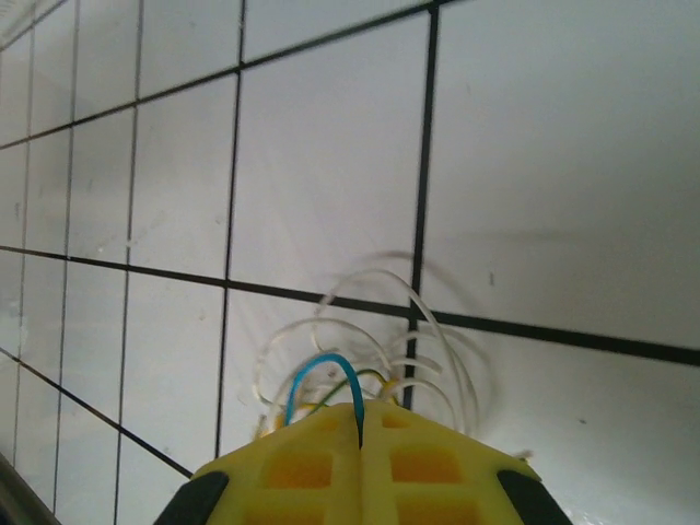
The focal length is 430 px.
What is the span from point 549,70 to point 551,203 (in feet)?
0.119

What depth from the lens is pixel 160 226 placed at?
0.786ft

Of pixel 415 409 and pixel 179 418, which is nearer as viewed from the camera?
pixel 415 409

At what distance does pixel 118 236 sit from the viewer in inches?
10.68

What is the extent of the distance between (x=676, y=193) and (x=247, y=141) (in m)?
0.159

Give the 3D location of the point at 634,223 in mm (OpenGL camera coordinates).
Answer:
(69, 11, -104)

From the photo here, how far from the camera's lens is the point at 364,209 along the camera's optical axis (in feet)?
0.504

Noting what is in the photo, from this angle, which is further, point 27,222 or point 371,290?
point 27,222

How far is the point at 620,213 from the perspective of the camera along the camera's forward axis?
0.106m

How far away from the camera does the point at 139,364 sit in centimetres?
25.2

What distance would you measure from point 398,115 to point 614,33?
6.3cm

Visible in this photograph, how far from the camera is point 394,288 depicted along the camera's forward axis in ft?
0.478

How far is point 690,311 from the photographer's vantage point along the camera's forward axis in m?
0.097

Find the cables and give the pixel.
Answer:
(366, 329)

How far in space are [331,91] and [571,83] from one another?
8.5cm

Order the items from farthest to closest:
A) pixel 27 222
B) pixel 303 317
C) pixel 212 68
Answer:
pixel 27 222
pixel 212 68
pixel 303 317

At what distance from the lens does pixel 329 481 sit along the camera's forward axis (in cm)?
6.2

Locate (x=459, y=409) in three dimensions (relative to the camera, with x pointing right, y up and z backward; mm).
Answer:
(33, -43, -130)
